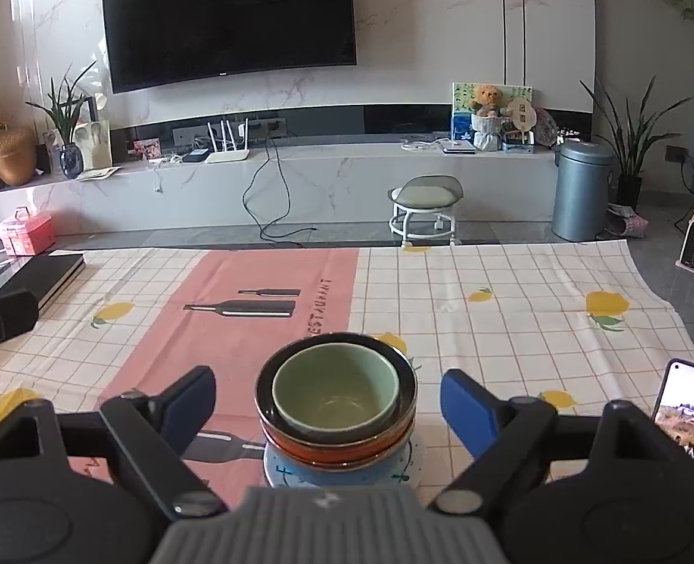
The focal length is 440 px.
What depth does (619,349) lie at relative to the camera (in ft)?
1.73

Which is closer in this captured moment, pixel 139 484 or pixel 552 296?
pixel 139 484

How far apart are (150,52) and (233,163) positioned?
709 millimetres

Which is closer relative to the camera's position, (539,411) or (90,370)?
(539,411)

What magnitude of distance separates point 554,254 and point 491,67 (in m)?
1.44

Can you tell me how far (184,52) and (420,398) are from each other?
1925 mm

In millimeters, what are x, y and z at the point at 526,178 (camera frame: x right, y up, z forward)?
(790, 446, 1824)

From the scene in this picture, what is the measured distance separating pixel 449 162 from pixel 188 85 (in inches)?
50.83

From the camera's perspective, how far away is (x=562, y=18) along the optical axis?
5.463 ft

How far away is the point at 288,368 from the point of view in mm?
370

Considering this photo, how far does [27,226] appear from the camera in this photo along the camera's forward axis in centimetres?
185.5

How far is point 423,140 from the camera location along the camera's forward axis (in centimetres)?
200.6

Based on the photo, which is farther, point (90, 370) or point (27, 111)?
point (27, 111)

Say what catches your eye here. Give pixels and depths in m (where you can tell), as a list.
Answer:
- blue patterned plate (327, 479)
- desk (514, 297): 0.654 m
- dark-rimmed bowl (405, 392): 0.343 m

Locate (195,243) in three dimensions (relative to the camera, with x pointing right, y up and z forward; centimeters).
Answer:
(-66.2, 16.5, 188.8)

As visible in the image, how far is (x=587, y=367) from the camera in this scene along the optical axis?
0.50m

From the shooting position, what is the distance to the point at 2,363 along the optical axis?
53.6 cm

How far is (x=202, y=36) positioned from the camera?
5.670 ft
